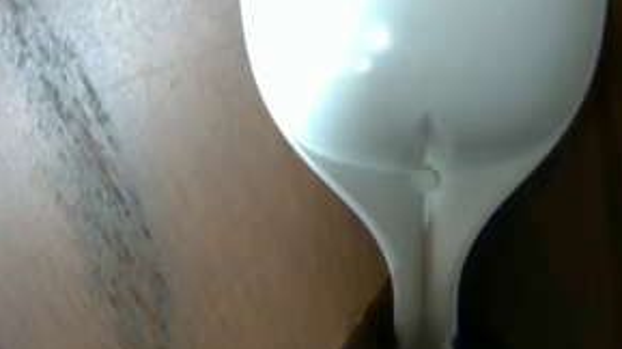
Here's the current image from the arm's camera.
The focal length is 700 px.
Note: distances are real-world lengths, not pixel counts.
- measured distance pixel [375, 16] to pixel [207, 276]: 4.2 centimetres
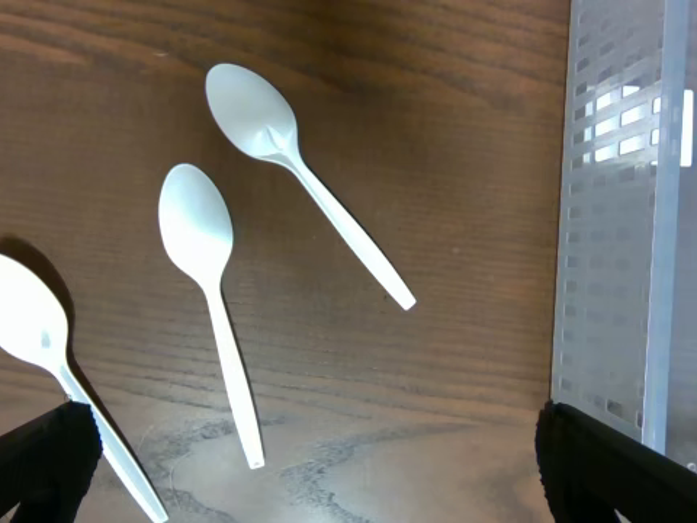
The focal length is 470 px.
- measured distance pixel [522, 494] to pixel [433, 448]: 6.1 centimetres
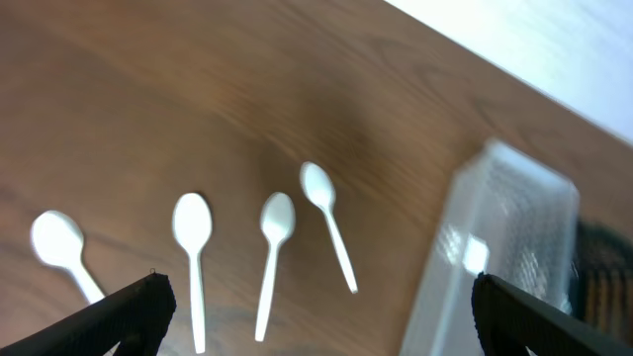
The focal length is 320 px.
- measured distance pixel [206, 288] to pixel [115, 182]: 15.9 centimetres
